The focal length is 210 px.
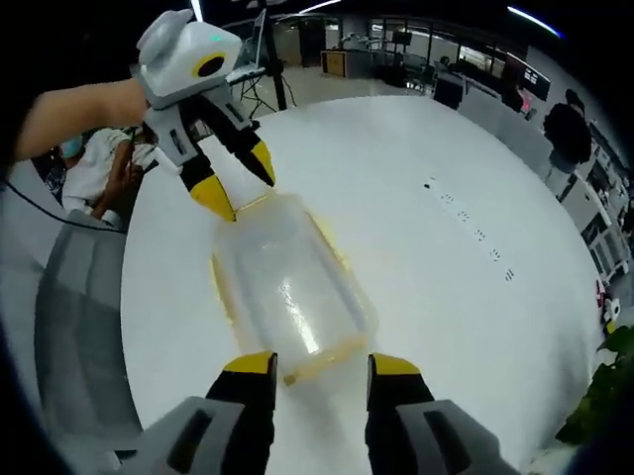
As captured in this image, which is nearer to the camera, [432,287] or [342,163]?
[432,287]

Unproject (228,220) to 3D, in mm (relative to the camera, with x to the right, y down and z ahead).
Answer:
(-81, -29, 175)

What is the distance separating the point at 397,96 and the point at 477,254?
746 millimetres

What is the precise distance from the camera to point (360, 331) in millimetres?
213

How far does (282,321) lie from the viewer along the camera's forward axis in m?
0.223

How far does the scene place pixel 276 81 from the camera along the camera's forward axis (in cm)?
64.1

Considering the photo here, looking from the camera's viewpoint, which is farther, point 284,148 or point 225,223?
point 284,148

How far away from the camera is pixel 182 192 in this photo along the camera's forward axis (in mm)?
364

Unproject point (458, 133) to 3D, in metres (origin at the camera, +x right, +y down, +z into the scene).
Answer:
(0.444, -0.378, 0.468)

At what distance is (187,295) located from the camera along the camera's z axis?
24.3 centimetres

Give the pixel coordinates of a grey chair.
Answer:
(79, 327)

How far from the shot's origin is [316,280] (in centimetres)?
24.8

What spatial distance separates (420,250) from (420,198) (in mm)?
108

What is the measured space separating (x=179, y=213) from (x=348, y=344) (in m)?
0.364

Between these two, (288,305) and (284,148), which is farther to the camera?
(284,148)

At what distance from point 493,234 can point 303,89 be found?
12.498 ft

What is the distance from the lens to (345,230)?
284 millimetres

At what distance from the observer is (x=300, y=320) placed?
8.79 inches
